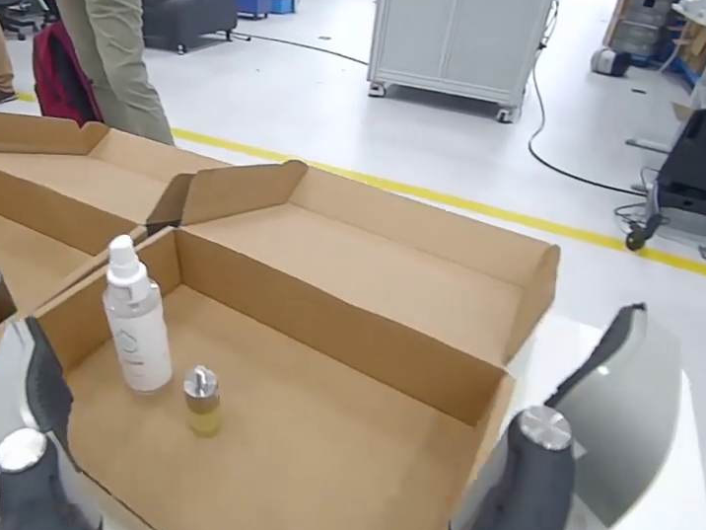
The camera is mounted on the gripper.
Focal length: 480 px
Camera-to-slim white spray bottle range? Report lengths in cm. Answer: Roughly 34.2 centimetres.
Hey, how wide's the slim white spray bottle? Report lengths in cm. Answer: Roughly 3.8 centimetres.
Let me know the depth of the small brass-coloured fitting. Report lengths in cm. Answer: Roughly 33.8 centimetres.
